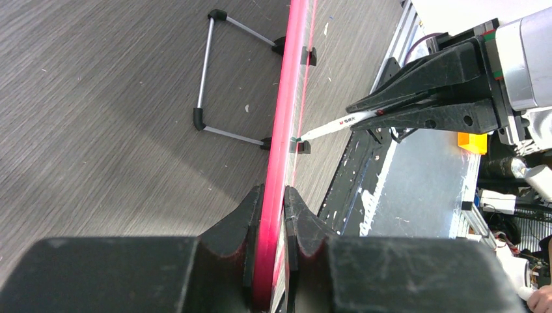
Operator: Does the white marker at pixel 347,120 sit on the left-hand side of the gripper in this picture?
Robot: no
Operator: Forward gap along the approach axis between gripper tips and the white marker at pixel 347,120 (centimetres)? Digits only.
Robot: 11.4
